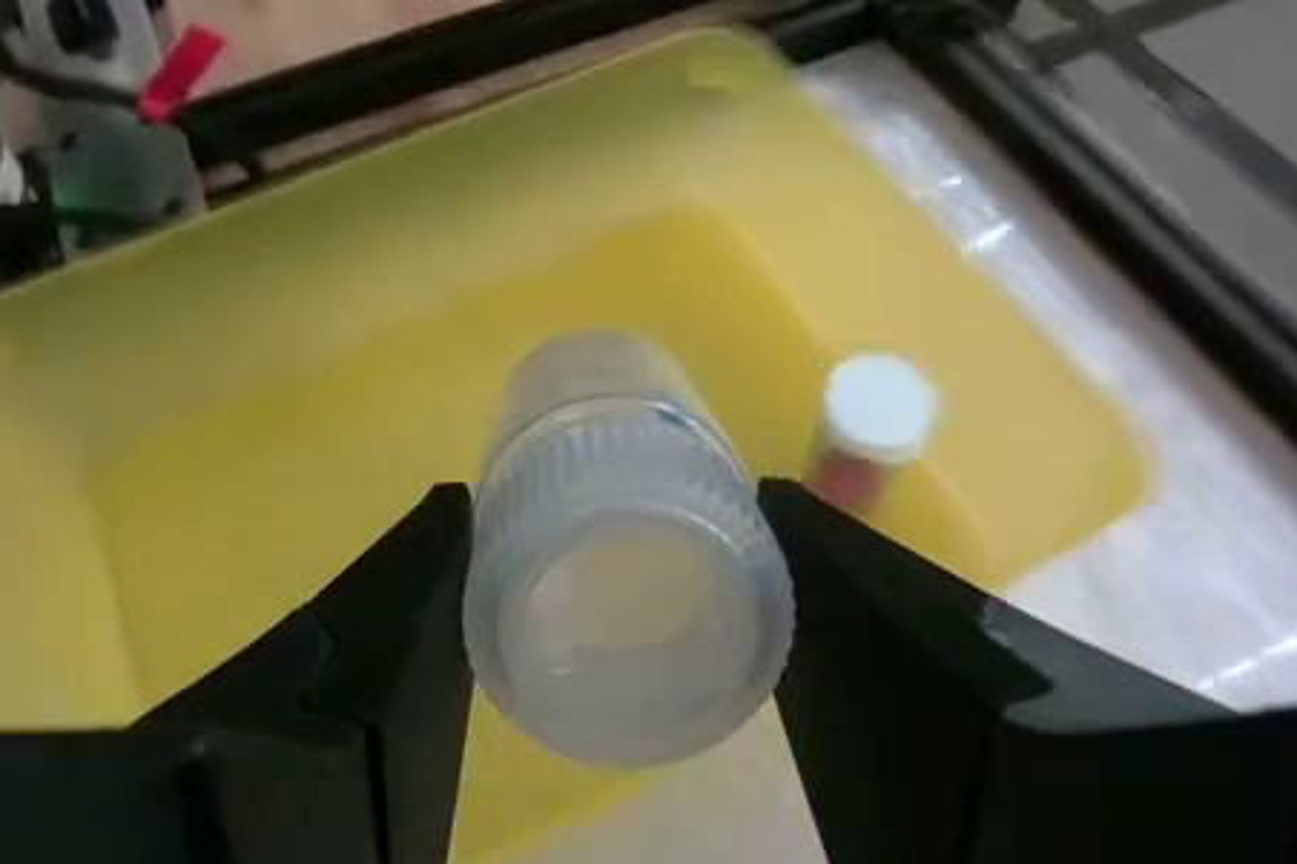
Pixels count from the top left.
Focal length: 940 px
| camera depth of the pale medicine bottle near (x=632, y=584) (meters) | 0.087 |
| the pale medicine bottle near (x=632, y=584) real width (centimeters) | 3.0 |
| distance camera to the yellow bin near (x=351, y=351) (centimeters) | 30.6 |
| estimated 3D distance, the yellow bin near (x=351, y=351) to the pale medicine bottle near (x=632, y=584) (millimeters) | 232 |
